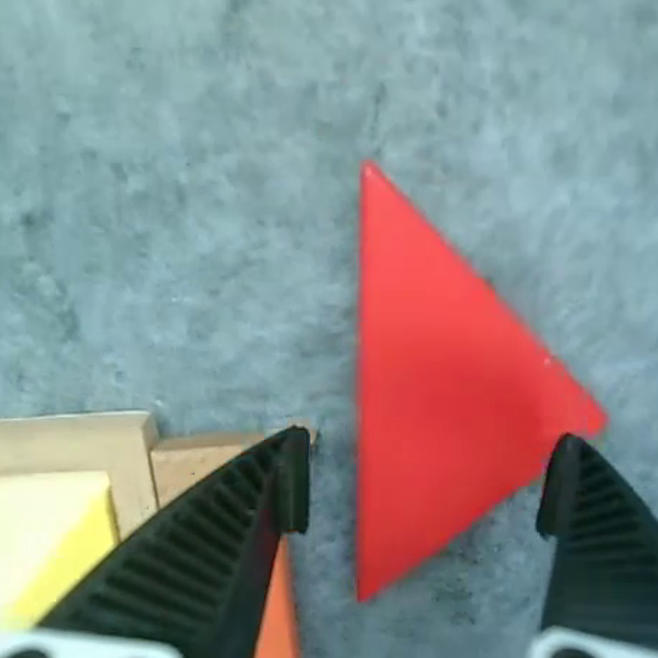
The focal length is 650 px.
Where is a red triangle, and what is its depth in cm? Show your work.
Location: (466, 403)
Edge pixels: (358, 381), (575, 381)
Span in pixels = 575 - 358 = 217 px
True span ~ 4.3 cm
Distance from the camera = focal length * true span / span in pixels = 650 * 4.3 / 217 = 12.9 cm
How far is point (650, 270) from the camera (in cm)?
12.8
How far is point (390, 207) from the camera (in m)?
0.124
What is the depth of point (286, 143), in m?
0.126
